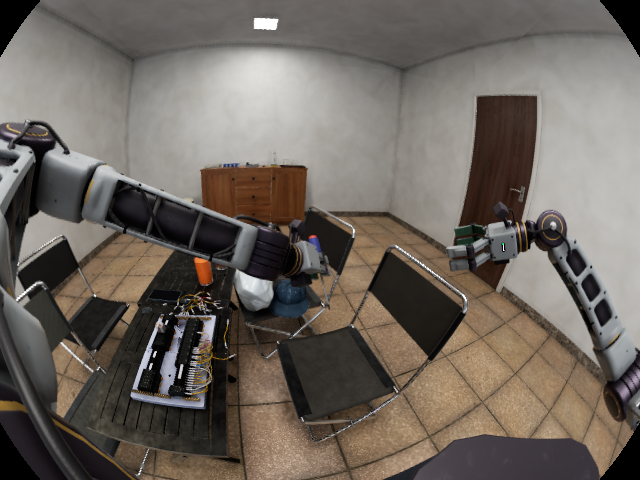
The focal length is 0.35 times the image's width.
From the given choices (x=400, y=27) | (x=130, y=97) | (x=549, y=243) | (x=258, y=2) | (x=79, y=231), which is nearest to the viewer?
(x=549, y=243)

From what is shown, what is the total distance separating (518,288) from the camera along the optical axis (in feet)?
4.90

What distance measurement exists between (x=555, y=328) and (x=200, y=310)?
8.424ft

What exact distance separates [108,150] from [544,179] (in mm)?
4852

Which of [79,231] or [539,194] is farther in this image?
[79,231]

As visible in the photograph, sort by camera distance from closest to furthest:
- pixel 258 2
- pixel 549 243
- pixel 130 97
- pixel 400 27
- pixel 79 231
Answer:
pixel 549 243, pixel 258 2, pixel 79 231, pixel 400 27, pixel 130 97

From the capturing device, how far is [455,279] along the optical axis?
1.96 metres

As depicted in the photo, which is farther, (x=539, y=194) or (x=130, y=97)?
(x=130, y=97)

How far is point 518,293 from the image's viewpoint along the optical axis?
4.884 ft

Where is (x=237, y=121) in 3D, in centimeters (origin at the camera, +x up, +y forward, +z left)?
(165.3, 264.9, 115.1)

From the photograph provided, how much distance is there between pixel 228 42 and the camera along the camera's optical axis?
205.8 cm

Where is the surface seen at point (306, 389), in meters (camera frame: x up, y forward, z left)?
(-0.525, 0.657, 0.047)

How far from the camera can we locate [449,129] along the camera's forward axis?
2.23m

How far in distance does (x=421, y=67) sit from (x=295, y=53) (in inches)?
74.79

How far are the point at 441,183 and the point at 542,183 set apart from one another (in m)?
1.40

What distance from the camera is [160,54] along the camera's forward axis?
182.3 cm

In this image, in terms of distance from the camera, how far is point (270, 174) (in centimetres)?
268.8

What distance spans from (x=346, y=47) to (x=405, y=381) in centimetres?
378.8

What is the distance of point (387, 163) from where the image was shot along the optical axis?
3474 millimetres

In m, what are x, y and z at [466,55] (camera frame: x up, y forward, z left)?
(2.239, 1.599, -1.778)

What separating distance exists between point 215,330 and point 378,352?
3.037 ft

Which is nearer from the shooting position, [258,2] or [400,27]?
[258,2]

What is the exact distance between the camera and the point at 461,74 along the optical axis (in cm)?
178.8
